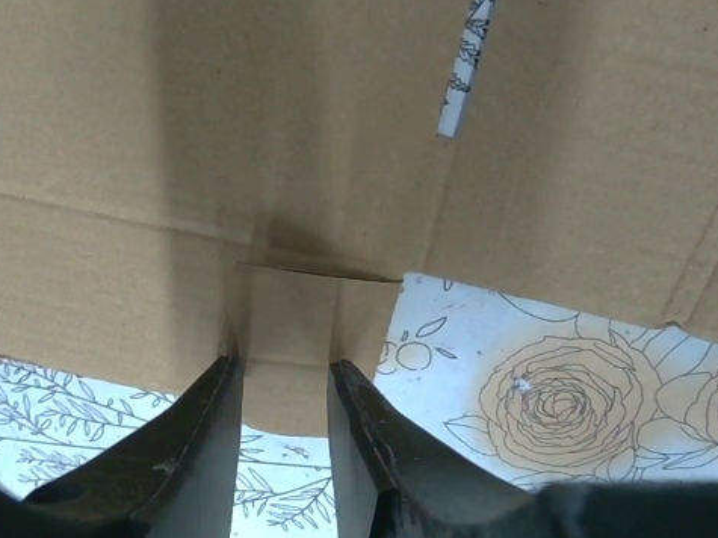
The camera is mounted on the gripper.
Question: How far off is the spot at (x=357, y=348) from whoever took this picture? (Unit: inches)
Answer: 6.2 inches, roughly.

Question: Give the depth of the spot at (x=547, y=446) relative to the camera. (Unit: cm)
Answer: Depth: 16.7 centimetres.

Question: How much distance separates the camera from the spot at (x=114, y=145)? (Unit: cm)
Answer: It's about 14.0 centimetres away.

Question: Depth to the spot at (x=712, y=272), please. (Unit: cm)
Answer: Somewhere near 14.3 centimetres.

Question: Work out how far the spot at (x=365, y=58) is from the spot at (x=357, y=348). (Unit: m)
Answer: They're about 0.066 metres apart.

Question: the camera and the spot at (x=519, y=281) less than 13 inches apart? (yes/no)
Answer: yes

